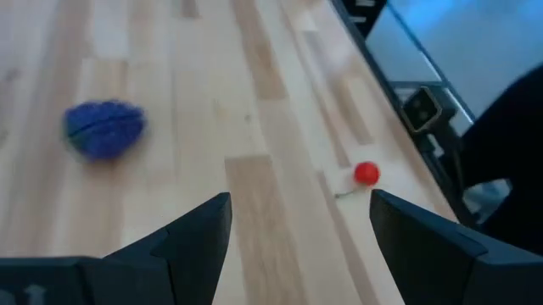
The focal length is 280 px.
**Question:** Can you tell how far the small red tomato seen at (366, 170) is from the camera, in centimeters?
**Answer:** 27.4 centimeters

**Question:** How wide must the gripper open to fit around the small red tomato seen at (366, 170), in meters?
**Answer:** 0.024 meters

